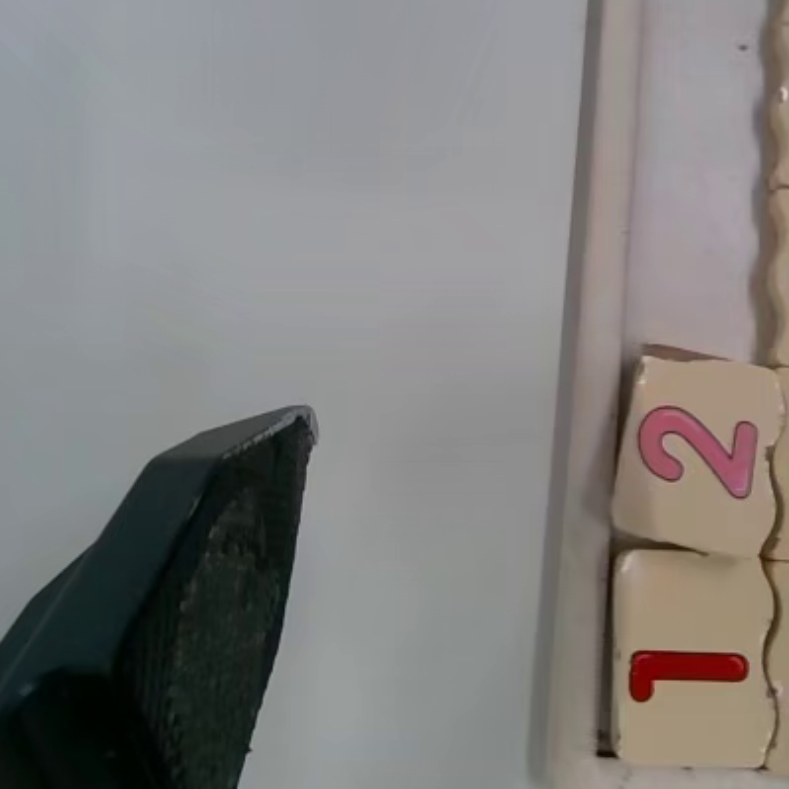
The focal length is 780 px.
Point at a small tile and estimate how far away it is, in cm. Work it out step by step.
Location: (693, 615)
Edges: (693, 554), (693, 766)
Apparent size = 766 - 554 = 212 px
Real size ≈ 3.6 cm
Depth = focal length * real size / apparent size = 780 * 3.6 / 212 = 13.2 cm
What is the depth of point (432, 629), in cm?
14.1
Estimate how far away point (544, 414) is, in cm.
14.8
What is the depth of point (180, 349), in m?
0.149
